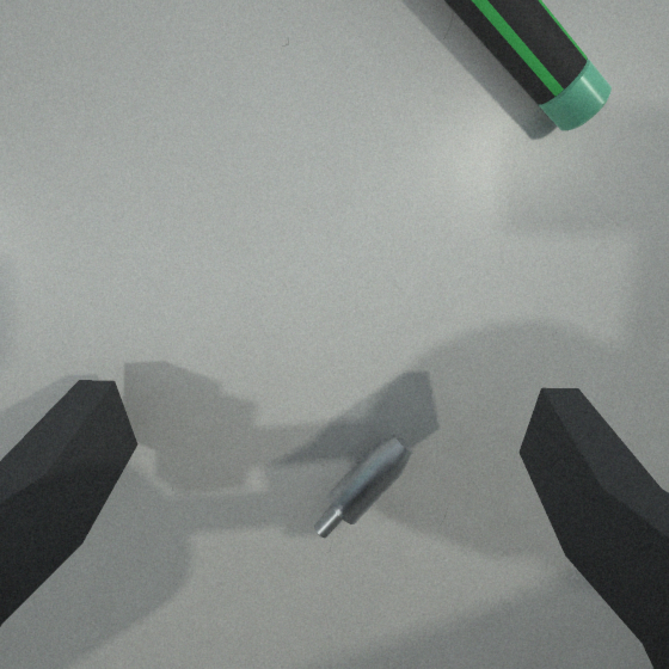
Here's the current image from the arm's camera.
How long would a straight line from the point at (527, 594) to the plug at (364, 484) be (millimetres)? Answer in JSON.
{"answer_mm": 101}
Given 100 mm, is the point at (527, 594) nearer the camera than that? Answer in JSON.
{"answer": false}
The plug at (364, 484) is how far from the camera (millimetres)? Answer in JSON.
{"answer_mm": 127}
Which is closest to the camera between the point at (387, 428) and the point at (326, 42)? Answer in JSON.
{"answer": "point at (326, 42)"}
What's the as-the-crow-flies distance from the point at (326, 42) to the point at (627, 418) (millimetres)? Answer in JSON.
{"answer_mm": 160}
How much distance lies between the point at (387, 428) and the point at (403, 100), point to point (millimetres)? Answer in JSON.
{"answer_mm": 96}
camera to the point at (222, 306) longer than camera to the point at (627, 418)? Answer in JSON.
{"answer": false}
